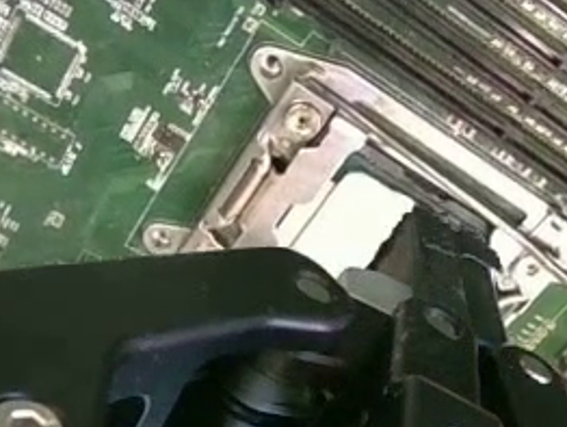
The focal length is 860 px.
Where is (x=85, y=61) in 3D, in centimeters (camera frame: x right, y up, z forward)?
(-4.5, 3.5, 21.1)

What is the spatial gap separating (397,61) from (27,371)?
0.138 meters

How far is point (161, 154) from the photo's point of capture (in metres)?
0.219

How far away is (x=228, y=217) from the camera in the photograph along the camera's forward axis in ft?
0.714

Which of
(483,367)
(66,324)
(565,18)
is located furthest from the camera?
(565,18)

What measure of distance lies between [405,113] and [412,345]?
10.3 centimetres

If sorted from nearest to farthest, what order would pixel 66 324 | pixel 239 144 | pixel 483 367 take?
pixel 66 324, pixel 483 367, pixel 239 144

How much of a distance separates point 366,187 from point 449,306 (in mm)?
83

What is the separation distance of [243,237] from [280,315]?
0.382ft

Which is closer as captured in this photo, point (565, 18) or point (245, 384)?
point (245, 384)

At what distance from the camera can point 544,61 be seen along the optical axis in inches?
7.58

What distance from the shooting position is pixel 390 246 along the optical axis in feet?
0.509

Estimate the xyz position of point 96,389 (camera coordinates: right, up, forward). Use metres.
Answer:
(-0.017, -0.016, 0.079)

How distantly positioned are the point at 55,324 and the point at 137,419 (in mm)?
15

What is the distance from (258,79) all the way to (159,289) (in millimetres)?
115

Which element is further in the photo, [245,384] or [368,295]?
[368,295]

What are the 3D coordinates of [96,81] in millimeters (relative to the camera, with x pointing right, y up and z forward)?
(-43, 30, 212)

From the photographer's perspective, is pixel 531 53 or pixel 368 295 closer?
pixel 368 295

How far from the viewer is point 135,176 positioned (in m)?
0.223

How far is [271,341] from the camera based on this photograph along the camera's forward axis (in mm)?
102

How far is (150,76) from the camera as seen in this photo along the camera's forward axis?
0.690 feet

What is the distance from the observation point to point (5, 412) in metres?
0.072

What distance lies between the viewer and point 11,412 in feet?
0.237
